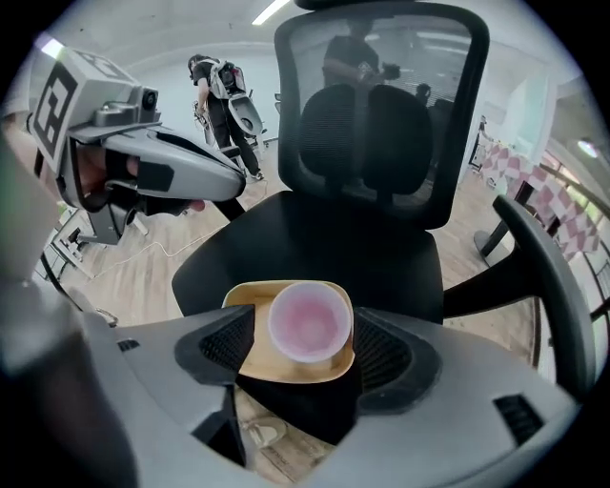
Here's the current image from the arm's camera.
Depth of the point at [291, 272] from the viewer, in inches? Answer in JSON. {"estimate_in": 10.0}
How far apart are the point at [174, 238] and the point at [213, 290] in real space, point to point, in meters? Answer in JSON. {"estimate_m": 1.496}
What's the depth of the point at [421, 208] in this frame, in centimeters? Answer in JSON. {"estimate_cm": 28.4}
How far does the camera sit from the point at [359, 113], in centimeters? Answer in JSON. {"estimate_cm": 24.3}
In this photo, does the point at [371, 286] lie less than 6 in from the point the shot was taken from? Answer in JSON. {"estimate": false}
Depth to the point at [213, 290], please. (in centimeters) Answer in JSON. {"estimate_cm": 23.2}
